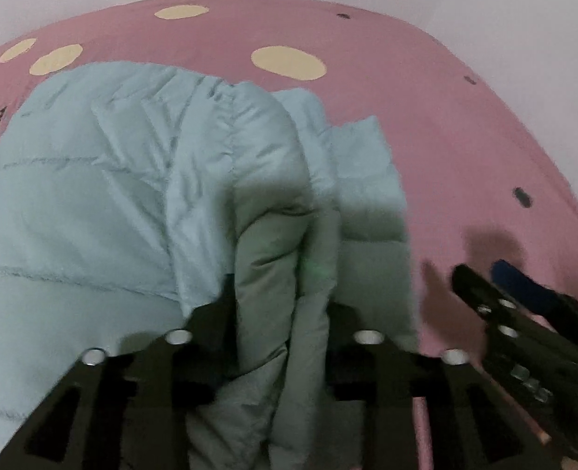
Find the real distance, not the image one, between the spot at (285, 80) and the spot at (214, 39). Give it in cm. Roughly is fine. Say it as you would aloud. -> sixteen centimetres
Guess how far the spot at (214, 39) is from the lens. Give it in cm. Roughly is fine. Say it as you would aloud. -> thirty-six centimetres
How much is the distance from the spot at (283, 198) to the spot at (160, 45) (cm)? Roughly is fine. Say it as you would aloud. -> thirty-nine centimetres
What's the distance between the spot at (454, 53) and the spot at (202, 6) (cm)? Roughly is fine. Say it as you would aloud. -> seventy-seven centimetres
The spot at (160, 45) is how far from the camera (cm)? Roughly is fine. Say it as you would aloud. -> thirty-three centimetres
